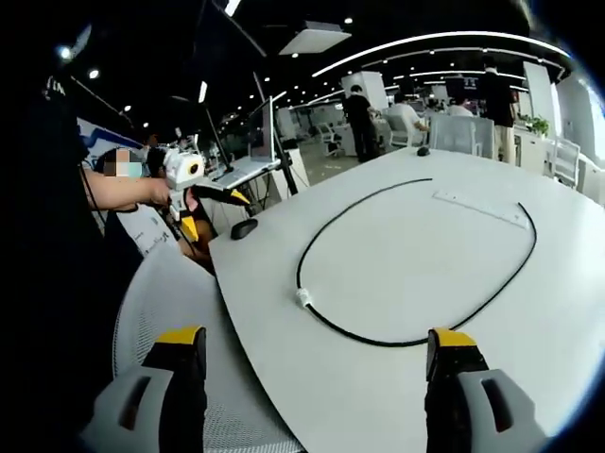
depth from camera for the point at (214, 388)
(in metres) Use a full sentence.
The range from the camera to the point at (214, 388) is 0.178 m.
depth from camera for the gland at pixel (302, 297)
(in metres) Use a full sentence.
The range from the camera to the gland at pixel (302, 297) is 0.298 m.
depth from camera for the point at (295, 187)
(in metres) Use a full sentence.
The range from the camera to the point at (295, 187) is 0.888 m.
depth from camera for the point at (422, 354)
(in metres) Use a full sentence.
The range from the camera to the point at (422, 354) is 0.180 m.
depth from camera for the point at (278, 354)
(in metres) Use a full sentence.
The range from the camera to the point at (278, 354) is 0.238 m.
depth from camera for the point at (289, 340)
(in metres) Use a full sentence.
The range from the camera to the point at (289, 340) is 0.255 m.
